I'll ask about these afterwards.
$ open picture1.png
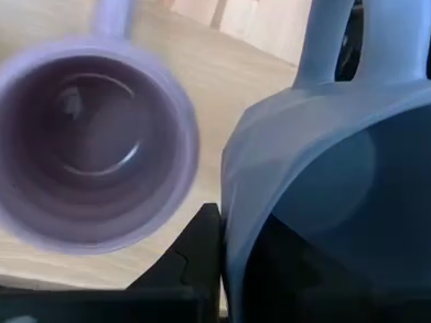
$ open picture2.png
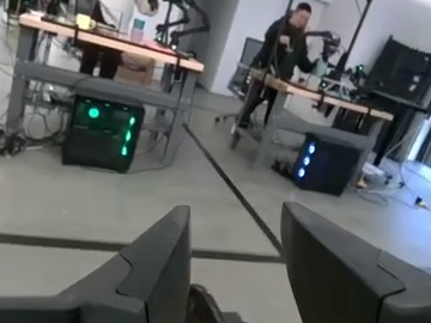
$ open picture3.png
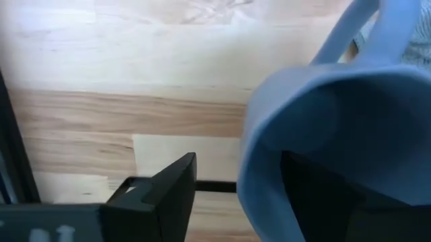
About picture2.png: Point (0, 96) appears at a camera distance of one hundred twenty-five inches.
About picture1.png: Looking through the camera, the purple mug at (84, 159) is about eight inches away.
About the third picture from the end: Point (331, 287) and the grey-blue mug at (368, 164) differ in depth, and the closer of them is point (331, 287).
